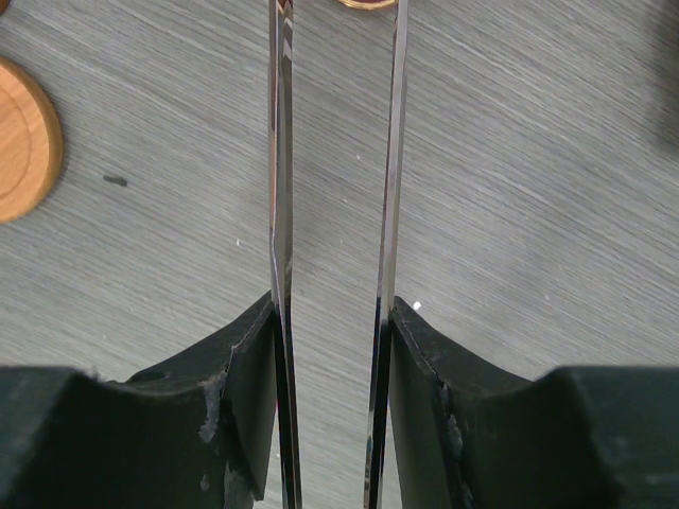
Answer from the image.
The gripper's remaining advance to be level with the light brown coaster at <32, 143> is 3.9 in.
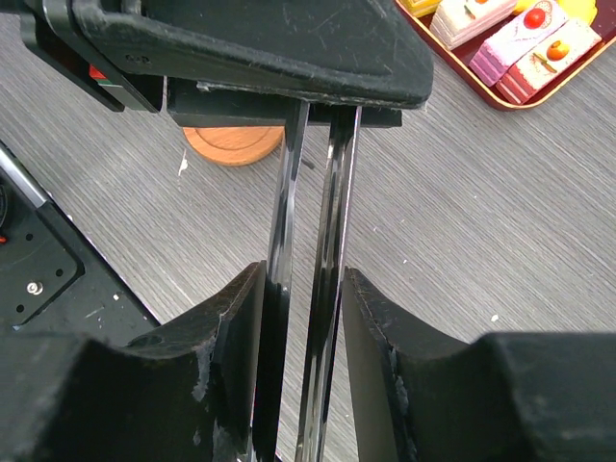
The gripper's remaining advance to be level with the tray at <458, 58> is 9.2 in.
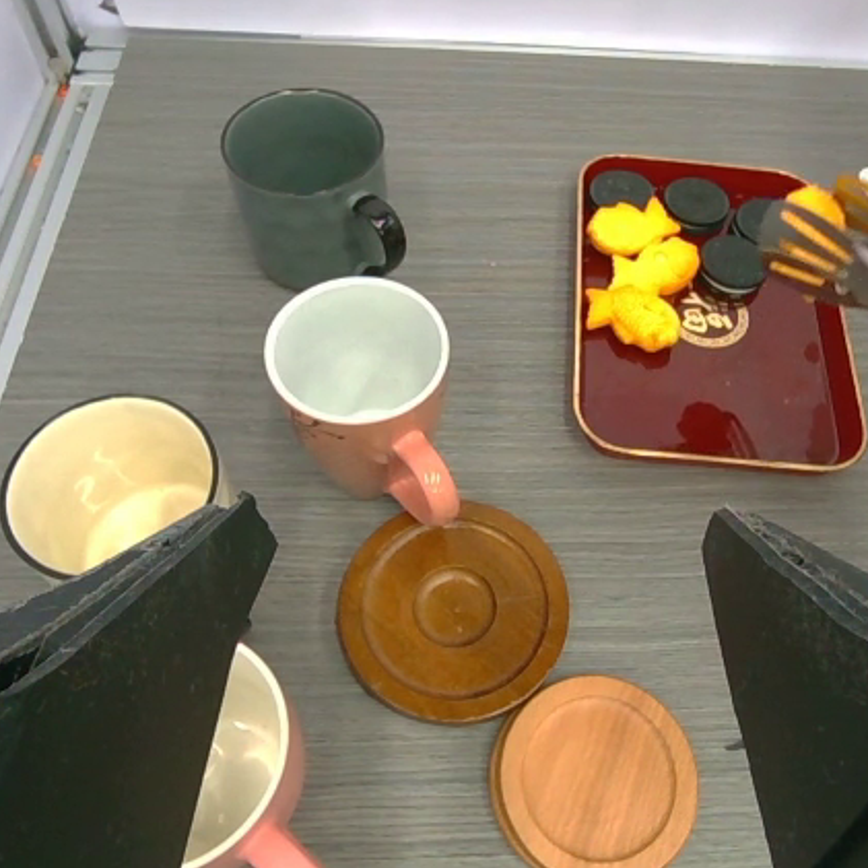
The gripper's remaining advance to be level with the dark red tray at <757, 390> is 9.7 in.
